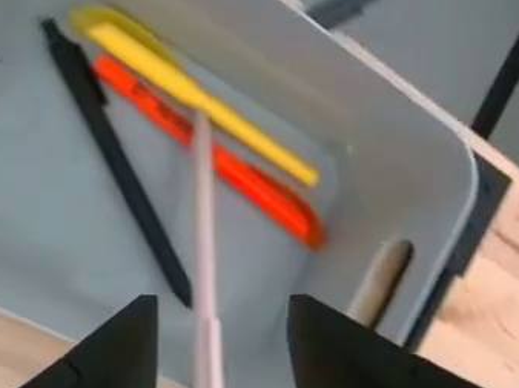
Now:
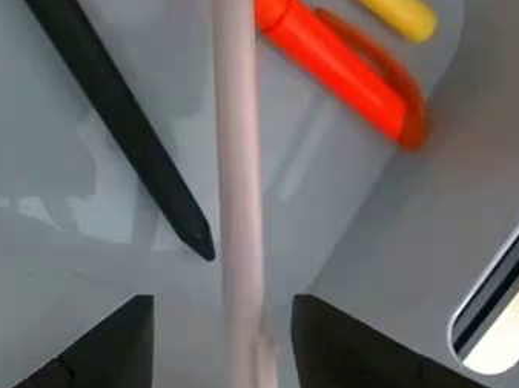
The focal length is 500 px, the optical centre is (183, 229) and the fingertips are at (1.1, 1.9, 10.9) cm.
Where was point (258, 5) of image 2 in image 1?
[217, 161]
